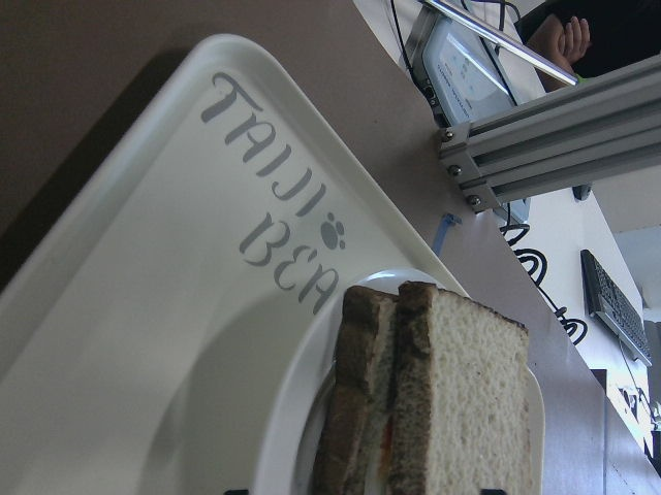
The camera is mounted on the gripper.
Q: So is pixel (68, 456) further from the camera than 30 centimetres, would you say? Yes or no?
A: no
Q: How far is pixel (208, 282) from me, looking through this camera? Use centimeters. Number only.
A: 19.1
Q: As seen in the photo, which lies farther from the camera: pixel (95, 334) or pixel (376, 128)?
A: pixel (376, 128)
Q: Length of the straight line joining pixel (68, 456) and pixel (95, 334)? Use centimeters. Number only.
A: 3.7
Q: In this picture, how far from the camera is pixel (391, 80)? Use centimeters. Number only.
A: 33.1
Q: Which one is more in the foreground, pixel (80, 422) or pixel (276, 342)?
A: pixel (80, 422)
